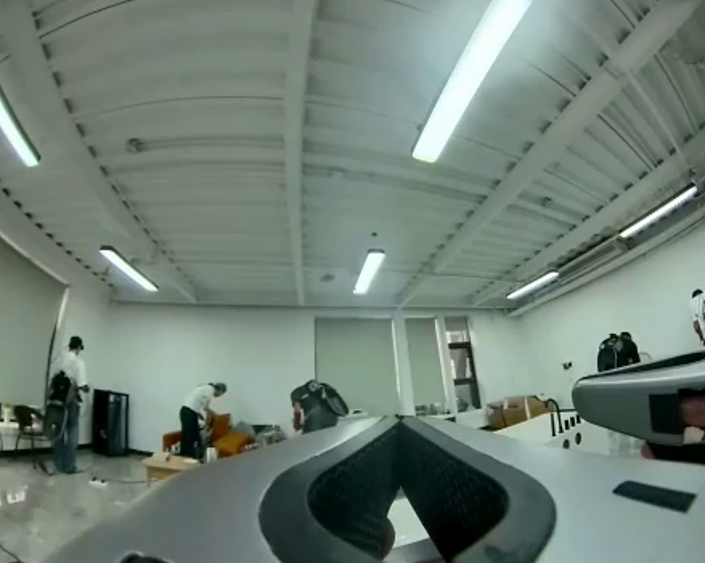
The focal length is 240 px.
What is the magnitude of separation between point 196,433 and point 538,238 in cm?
543.5

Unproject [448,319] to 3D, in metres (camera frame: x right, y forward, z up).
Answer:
(2.190, 5.192, -0.887)

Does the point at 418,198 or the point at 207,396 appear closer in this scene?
the point at 418,198

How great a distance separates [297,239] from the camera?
2.60m

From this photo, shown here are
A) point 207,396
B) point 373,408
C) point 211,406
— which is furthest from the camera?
point 373,408

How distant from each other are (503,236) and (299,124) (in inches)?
109.32

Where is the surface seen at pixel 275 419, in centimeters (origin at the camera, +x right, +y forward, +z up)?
(-134.6, 368.9, -225.6)

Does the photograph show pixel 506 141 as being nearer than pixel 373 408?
Yes

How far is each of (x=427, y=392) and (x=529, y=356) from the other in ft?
8.89

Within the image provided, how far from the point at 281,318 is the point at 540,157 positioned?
4.40 m

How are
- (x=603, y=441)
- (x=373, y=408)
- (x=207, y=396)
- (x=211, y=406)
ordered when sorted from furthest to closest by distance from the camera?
(x=373, y=408)
(x=211, y=406)
(x=207, y=396)
(x=603, y=441)

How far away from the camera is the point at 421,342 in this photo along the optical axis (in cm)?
482.9

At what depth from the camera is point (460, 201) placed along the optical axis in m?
2.30

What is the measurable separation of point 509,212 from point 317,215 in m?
2.19

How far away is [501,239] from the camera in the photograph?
114.60 inches

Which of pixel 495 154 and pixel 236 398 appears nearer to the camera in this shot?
pixel 495 154

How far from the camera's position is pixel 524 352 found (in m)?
4.84

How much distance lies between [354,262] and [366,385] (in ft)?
7.73

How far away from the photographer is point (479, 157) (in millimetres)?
1795

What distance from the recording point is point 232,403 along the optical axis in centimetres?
365.9

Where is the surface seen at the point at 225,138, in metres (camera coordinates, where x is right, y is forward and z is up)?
(-0.996, 1.668, 1.080)

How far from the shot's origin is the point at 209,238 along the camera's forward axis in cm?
282.9

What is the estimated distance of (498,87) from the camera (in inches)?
47.54
